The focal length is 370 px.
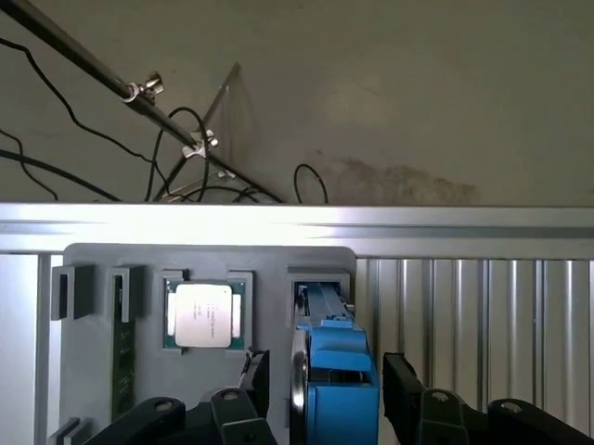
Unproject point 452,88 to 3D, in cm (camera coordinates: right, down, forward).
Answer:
(48.7, -43.2, 113.1)

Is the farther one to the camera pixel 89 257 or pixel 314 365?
pixel 89 257

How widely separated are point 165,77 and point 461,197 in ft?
3.251

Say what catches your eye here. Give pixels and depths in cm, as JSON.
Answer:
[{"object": "green memory stick", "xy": [122, 366], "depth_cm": 24.5}, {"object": "square CPU chip", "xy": [202, 314], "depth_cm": 24.3}]

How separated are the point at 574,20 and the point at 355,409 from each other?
1514 millimetres

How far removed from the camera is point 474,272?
0.264 meters

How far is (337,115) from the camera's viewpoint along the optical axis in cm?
112.8

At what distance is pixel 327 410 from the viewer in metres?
0.104

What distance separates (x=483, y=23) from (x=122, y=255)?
4.314ft

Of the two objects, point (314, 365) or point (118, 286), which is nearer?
point (314, 365)

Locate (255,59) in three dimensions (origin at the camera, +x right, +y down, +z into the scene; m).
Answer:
(-0.127, -0.523, 1.137)

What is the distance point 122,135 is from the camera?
1133 millimetres

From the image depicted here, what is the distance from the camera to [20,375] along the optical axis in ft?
0.864

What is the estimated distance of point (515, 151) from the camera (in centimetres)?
111.6

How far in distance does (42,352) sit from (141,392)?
3.15 inches

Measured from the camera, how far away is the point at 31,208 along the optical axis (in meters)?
0.266

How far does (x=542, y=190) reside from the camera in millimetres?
1108

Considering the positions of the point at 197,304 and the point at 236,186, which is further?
the point at 236,186
